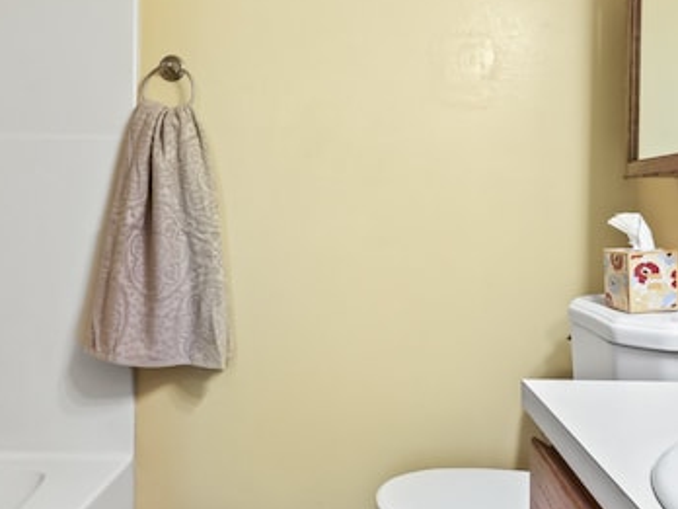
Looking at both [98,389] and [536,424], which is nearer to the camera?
[536,424]

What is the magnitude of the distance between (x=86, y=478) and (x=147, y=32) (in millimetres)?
1190

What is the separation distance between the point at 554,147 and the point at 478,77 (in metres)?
0.28

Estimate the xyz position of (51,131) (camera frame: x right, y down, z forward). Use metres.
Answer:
(-0.77, -0.34, 1.71)

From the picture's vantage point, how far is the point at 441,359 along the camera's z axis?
1734 millimetres

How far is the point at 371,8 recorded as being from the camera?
1.65 m

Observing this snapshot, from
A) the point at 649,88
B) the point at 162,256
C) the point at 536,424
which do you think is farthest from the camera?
the point at 162,256

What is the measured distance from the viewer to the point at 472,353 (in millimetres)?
1724

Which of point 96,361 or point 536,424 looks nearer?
point 536,424

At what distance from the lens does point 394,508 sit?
1.32 metres

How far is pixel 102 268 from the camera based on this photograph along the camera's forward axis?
5.55ft

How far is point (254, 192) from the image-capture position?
67.7 inches

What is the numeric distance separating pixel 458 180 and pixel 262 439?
898 mm

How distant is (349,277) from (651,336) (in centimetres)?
83

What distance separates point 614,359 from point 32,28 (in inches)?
65.2

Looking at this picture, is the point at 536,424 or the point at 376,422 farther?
the point at 376,422

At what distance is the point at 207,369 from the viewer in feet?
5.77

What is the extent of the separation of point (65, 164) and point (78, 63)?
276 mm

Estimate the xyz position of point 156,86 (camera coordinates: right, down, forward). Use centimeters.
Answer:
(-50, -47, 172)

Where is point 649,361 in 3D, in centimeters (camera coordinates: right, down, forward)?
(57, 19, 112)

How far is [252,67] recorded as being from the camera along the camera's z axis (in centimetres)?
169

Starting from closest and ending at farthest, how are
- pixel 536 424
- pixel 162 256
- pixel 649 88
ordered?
pixel 536 424 < pixel 649 88 < pixel 162 256

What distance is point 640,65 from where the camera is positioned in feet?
4.63
